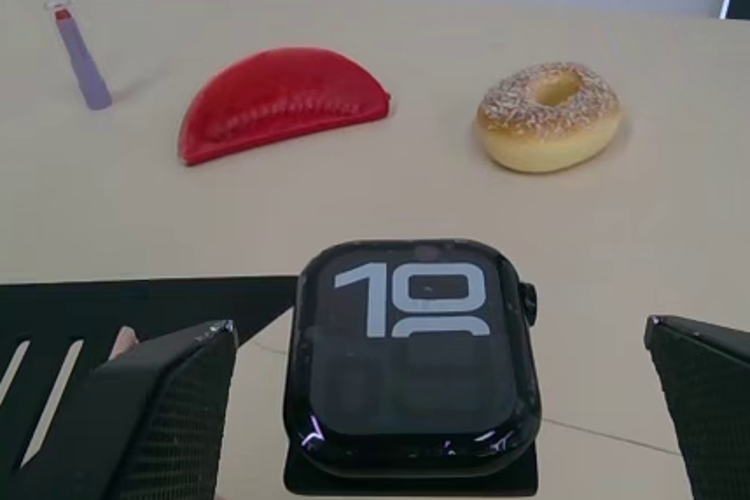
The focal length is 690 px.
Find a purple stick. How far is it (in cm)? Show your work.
Location: (81, 53)
Endpoints: (53, 0), (103, 109)
Apparent span = √((103 - 53)² + (109 - 0)²) = 120 px
True span ≈ 8.2 cm
Distance = focal length × true span / apparent span = 690 × 8.2 / 120 = 47.1 cm
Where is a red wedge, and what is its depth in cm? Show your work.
Location: (277, 98)
Endpoints: (183, 119), (370, 73)
Apparent span = √((370 - 183)² + (119 - 73)²) = 193 px
True span ≈ 12.9 cm
Distance = focal length × true span / apparent span = 690 × 12.9 / 193 = 46.1 cm
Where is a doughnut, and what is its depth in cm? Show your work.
Location: (548, 116)
Endpoints: (485, 149), (609, 87)
Apparent span = √((609 - 485)² + (149 - 87)²) = 139 px
True span ≈ 8.4 cm
Distance = focal length × true span / apparent span = 690 × 8.4 / 139 = 41.7 cm
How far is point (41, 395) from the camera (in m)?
0.11
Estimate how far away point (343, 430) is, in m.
0.09
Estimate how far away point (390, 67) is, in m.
0.53
